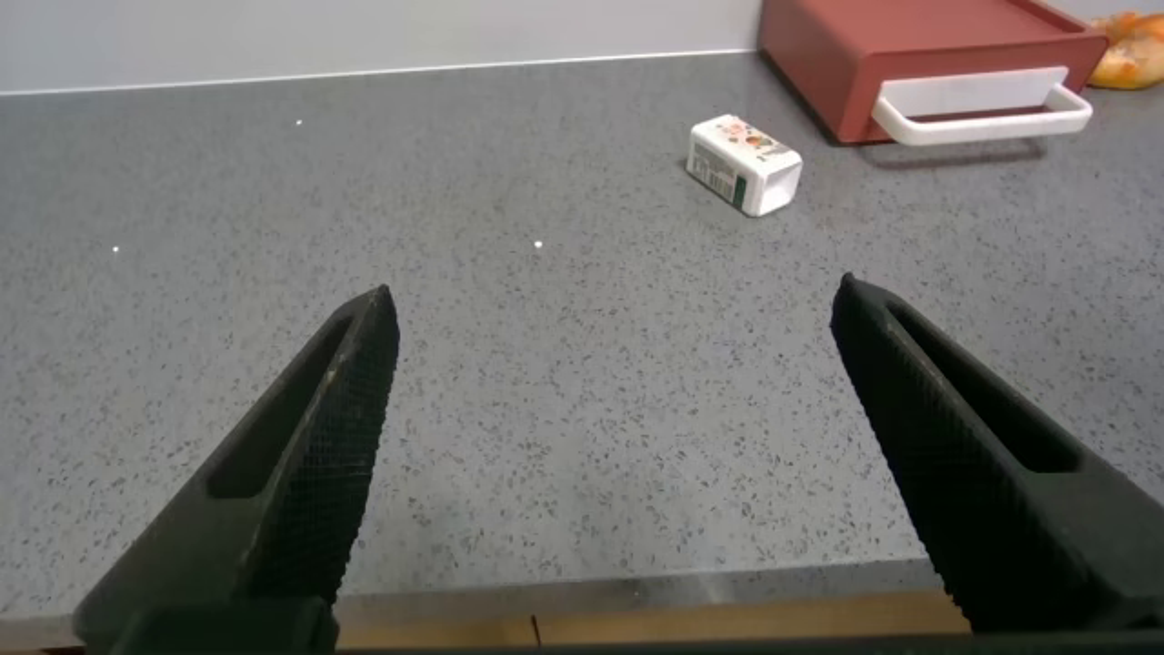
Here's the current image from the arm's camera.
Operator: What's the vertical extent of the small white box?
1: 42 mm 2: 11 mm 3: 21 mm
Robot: 1
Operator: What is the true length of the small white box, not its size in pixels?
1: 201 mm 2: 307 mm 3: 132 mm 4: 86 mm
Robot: 4
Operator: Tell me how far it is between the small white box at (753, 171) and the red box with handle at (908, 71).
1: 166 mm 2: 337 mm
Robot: 1
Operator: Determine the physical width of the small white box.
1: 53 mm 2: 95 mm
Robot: 1
